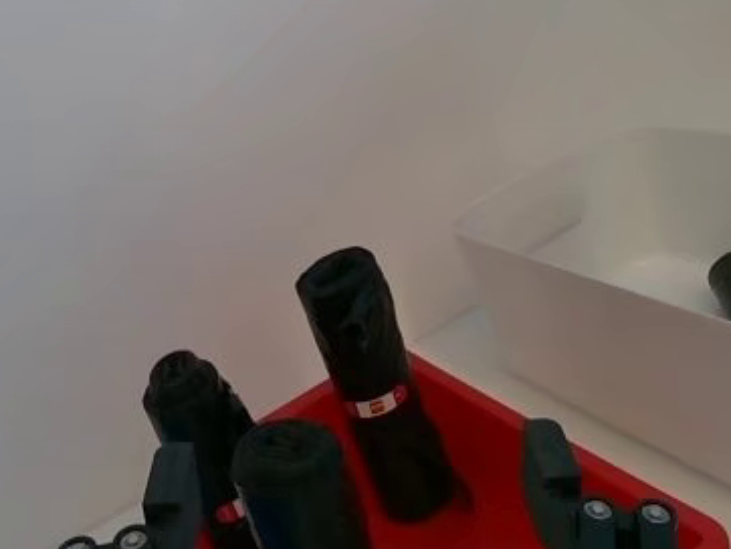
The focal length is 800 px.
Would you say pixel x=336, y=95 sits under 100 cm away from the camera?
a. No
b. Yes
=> b.
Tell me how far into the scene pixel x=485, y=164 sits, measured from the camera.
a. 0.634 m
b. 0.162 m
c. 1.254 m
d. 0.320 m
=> a.
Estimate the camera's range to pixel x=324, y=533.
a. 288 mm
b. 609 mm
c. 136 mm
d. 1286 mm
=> a.
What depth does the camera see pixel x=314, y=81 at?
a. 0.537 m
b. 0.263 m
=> a.
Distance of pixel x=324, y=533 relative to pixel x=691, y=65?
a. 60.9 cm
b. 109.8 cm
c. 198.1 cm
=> a.
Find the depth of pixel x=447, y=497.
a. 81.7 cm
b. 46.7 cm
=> b.
